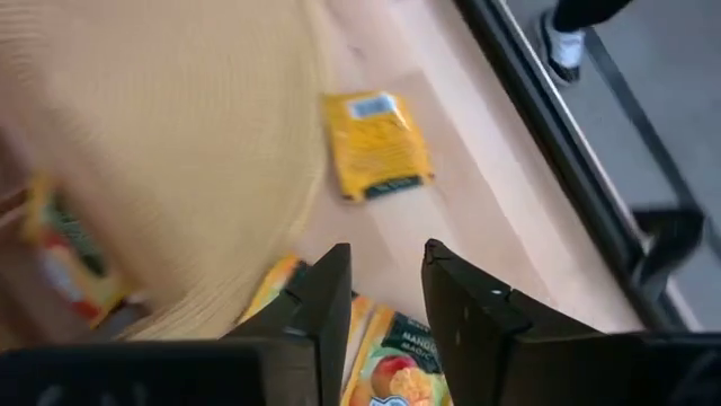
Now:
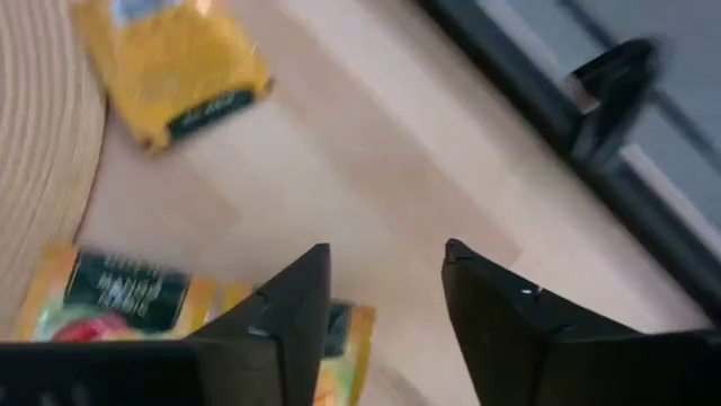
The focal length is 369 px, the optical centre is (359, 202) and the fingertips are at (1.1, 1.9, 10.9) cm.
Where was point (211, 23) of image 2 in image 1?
[405, 129]
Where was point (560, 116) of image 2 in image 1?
[621, 245]
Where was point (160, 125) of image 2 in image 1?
[359, 188]
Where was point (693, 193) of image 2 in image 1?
[709, 329]
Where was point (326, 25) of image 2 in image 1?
[475, 143]
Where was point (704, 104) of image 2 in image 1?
out of view
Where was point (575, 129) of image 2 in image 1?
[633, 260]
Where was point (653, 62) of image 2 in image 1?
[700, 227]
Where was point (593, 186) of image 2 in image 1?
[636, 308]
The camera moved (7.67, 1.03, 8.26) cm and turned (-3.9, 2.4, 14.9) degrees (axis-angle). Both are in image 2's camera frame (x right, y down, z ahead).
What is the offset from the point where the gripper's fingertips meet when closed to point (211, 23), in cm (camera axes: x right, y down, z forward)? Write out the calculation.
Match in image 1: (405, 129)
Lens distortion: small
Corrected for the turn = (405, 129) rotated by (3.9, -2.4, -14.9) degrees = (366, 95)
Disparity in x = 366 - 211 = 155 px
Pixels from centre = 366 - 359 = 7 px
Depth = (focal length × move right - pixels from centre × move ahead) / disparity = (369 × 7.67 - 7 × 8.26) / 155 = (2830.23 - 57.82) / 155 = 2772.41 / 155 = 17.9 cm
Right of the camera ≈ -7.3 cm
Down from the camera ≈ -8.8 cm
From the fingertips = (right, down, depth) - fingertips = (-7.3, -8.8, 17.9) - (1.1, 1.9, 10.9) = (-8.4, -10.7, 7.0) cm
Between the fingers? no
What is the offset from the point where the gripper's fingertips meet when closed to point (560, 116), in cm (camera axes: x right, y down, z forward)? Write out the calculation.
Match in image 1: (621, 245)
Lens distortion: small, but the parallax is too slight for a reliable depth
Depth ≈ 20.1 cm
Right of the camera ≈ 11.1 cm
Down from the camera ≈ -4.7 cm
From the fingertips = (right, down, depth) - fingertips = (11.1, -4.7, 20.1) - (1.1, 1.9, 10.9) = (10.0, -6.6, 9.2) cm
Between the fingers? no
